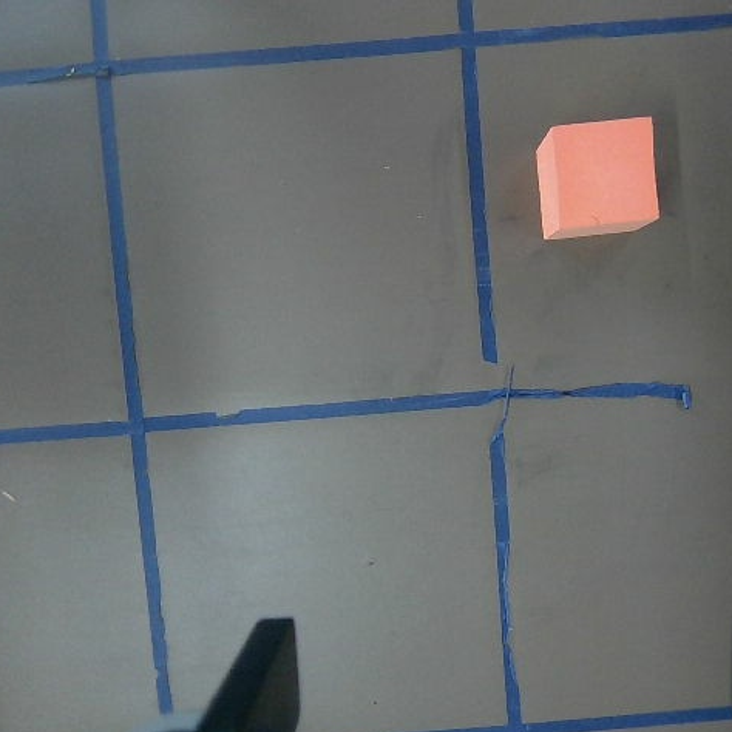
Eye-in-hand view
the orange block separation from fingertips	325 mm.
